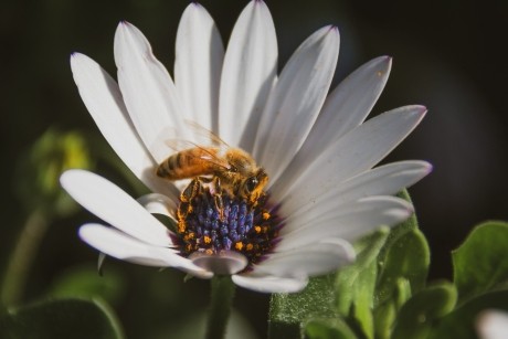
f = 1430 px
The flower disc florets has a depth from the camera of 18.6 cm.
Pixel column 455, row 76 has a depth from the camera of 26.1 cm.
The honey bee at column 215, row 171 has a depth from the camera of 18.2 cm.
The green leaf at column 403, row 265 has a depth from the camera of 16.0 cm.
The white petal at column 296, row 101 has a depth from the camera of 18.0 cm.
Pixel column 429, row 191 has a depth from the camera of 25.2 cm.
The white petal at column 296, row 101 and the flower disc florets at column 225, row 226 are 1.9 cm apart.
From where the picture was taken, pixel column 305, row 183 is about 17.8 cm away.
